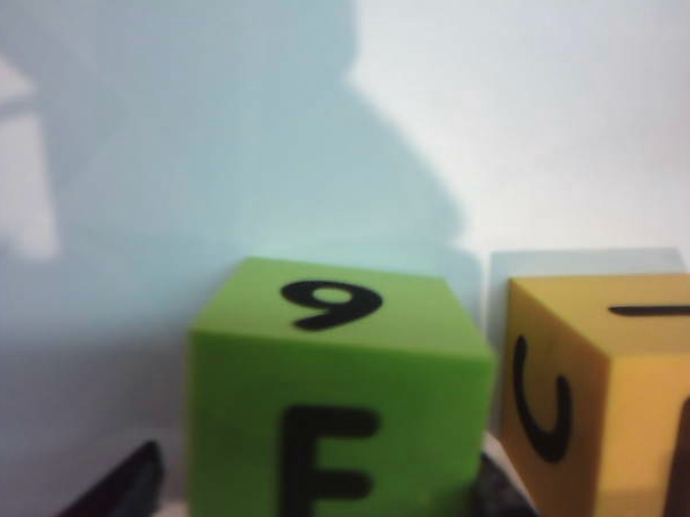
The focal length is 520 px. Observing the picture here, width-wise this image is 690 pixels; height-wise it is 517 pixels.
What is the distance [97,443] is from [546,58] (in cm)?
15.2

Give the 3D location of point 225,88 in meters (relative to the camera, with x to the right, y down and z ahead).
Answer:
(-0.028, -0.040, 0.122)

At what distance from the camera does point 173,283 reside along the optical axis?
0.13m

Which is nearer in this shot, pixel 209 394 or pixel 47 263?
pixel 209 394

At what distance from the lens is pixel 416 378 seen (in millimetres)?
86

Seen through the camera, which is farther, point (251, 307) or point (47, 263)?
point (47, 263)

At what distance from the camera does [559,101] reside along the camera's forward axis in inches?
4.96

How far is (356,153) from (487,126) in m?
0.03

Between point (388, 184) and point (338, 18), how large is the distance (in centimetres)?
4.0

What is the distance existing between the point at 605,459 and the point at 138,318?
0.361ft

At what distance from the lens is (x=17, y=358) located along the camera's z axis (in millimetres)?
136

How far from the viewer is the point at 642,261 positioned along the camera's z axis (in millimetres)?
138

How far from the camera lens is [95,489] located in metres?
0.08

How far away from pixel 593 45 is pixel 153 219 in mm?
115

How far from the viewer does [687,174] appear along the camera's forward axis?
0.433 ft

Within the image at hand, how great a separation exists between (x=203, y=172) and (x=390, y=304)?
5.6 cm

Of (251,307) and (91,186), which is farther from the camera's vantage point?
(91,186)

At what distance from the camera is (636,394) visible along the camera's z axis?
3.56 inches

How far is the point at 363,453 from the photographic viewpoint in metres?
0.09

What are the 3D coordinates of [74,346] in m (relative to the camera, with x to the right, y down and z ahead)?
(-0.069, 0.022, 0.136)

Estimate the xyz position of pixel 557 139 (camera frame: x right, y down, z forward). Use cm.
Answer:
(5.3, -3.0, 12.8)
